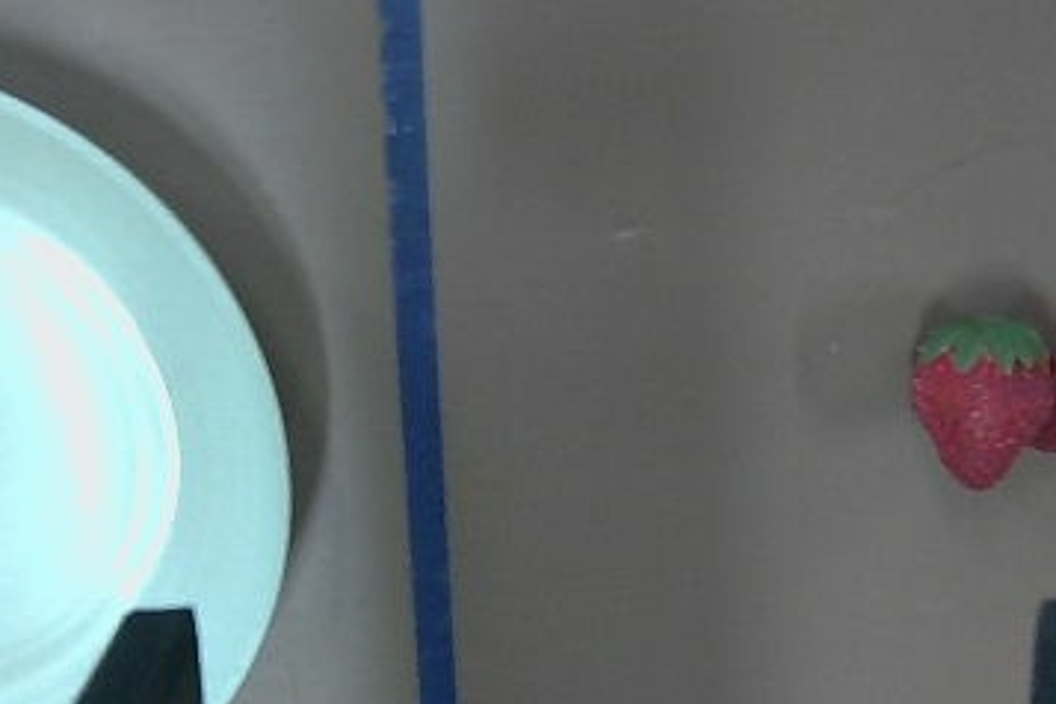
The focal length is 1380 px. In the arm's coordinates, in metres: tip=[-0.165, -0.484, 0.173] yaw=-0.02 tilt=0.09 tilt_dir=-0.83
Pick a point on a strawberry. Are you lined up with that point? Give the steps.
Strawberry: pixel (980, 368)
Where the gripper would land: (532, 267)
Gap right in the picture ~ 0.101 m
Gap up in the picture ~ -0.021 m
Picture right, in the arm's axes = (cos(yaw), sin(yaw)) = (cos(-0.02), sin(-0.02)) = (1.000, -0.020)
Picture up, in the arm's axes = (-sin(yaw), cos(yaw)) = (0.020, 1.000)
Move = gap right * picture right + gap up * picture up = 0.101 * (1.000, -0.020) + (-0.021) * (0.020, 1.000) = (0.101, -0.023) m
Target = tip + move = (-0.165, -0.484) + (0.101, -0.023) = (-0.064, -0.507) m
Length of the move = sqrt(0.101**2 + (-0.023)**2) = 0.104 m
Lined up (within 0.02 m)? 0.104 >= 0.02, so no
